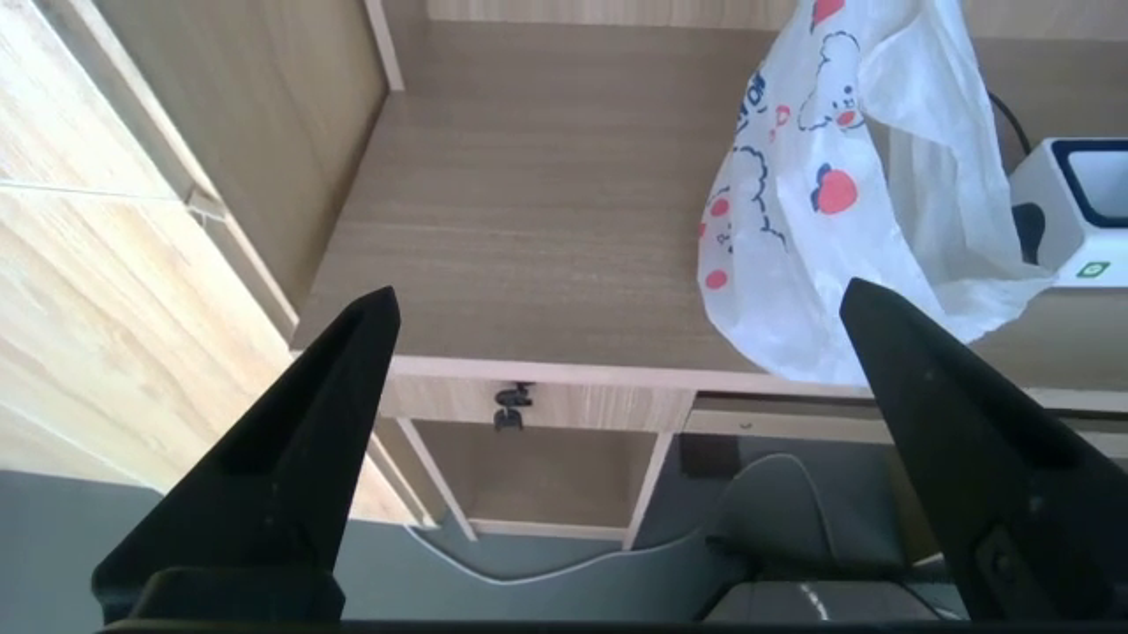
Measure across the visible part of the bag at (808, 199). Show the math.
Real size ≈ 24.4 cm
Opposite edges: (699, 237), (995, 136)
Apparent size = √((995 − 699)² + (237 − 136)²) = 313 px
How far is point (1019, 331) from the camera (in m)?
0.456
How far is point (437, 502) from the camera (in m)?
1.024
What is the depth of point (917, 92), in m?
0.477
